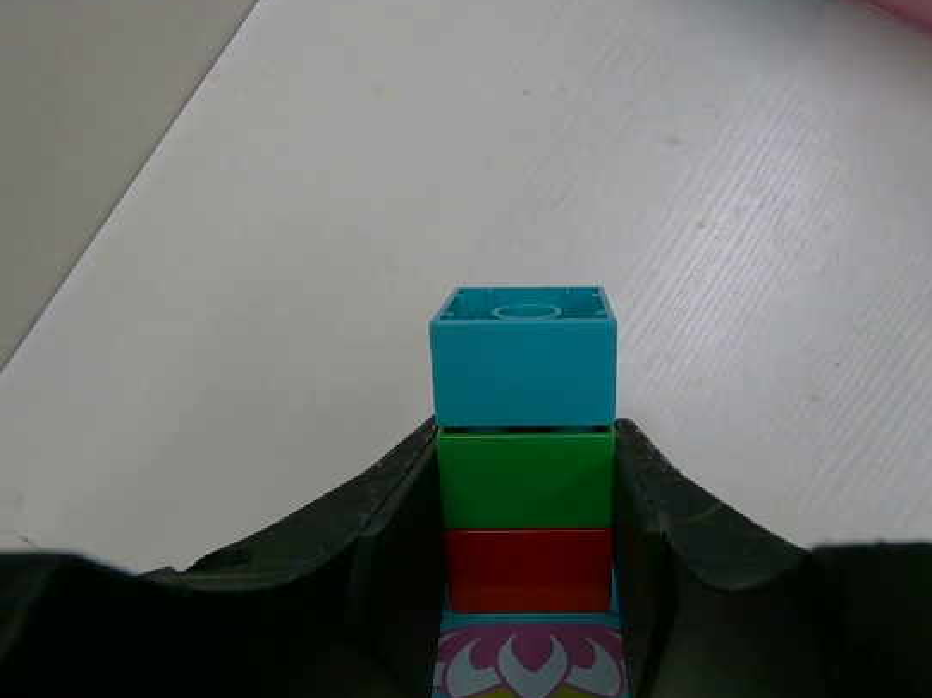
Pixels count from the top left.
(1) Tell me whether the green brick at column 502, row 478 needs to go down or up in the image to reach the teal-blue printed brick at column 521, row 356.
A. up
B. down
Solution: A
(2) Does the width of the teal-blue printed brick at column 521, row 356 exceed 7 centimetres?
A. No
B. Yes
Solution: A
